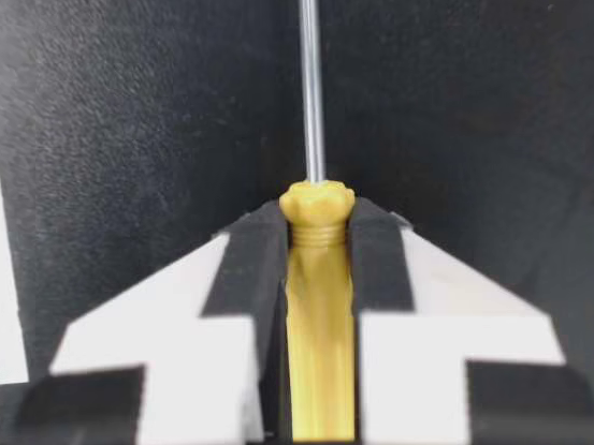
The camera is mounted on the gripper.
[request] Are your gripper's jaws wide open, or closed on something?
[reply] Closed on something.
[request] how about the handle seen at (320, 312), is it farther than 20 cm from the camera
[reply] No
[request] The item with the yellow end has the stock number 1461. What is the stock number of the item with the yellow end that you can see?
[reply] 1461
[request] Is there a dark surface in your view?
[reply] Yes, there is.
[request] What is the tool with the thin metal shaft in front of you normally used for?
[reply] It looks like a screwdriver, which is normally used for turning screws.
